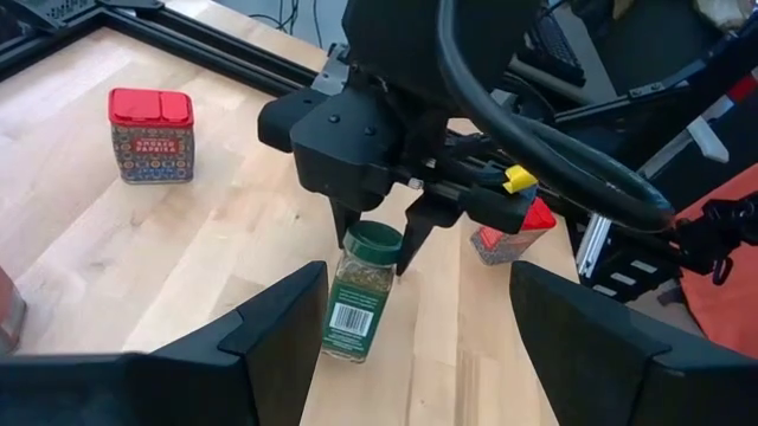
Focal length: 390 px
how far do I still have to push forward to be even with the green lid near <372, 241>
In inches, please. 6.0in.
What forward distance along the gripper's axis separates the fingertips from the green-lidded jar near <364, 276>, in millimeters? It's 147mm.
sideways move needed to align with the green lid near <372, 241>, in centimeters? Roughly 1.7cm left.
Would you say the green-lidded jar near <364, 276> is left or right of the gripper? left
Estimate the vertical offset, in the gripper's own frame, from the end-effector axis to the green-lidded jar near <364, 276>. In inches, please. Move 3.1in down.
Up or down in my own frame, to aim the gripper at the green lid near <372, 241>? Shift down.
